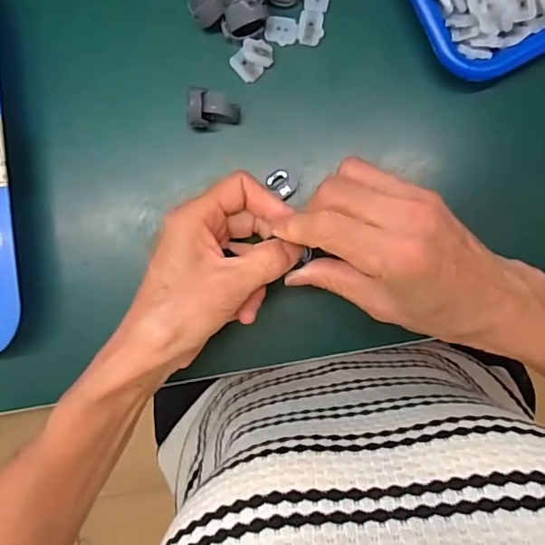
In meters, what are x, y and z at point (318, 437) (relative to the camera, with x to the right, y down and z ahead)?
(0.025, 0.090, 0.279)

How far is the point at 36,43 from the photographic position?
1.198 ft

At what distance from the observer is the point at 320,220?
0.255 metres

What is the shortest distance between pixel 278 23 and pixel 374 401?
25.7 cm

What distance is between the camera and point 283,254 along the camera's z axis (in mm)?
283

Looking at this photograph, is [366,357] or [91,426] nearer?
[91,426]

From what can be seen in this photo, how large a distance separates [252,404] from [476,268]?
7.26 inches

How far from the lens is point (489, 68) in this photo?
0.326 metres

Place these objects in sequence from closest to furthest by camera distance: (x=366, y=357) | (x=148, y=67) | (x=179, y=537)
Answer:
(x=179, y=537), (x=148, y=67), (x=366, y=357)

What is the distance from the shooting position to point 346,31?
13.81 inches

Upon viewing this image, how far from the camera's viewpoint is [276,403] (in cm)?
35.1

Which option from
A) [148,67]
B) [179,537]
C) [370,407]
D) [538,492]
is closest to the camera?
[538,492]

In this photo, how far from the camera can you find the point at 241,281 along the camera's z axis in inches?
10.58

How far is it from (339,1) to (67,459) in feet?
1.089

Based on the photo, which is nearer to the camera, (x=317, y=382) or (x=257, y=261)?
(x=257, y=261)

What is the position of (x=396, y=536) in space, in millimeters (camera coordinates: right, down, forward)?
(53, 114, 222)

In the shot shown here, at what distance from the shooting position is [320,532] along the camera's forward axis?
0.745ft

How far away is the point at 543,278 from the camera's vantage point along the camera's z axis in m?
0.283

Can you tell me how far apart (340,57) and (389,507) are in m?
0.281

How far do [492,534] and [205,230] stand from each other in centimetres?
19.5

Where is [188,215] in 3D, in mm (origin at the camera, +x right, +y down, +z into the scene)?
(-45, -30, 276)

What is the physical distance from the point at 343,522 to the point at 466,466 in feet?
0.208

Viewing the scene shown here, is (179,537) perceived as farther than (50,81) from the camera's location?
No
